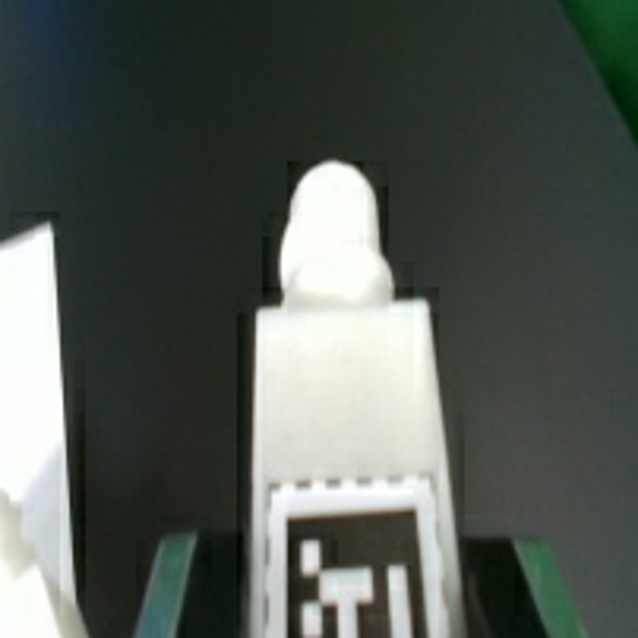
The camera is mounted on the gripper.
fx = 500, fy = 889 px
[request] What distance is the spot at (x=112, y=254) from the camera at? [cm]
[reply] About 19.6 cm.
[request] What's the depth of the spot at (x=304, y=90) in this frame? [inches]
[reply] About 9.0 in.
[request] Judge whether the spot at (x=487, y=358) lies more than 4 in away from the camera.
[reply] Yes.
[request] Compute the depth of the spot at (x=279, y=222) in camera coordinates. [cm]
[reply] About 20.5 cm.
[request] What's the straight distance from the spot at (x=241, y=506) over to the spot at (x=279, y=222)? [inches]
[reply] About 2.7 in.
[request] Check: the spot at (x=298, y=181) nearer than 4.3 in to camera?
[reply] No.
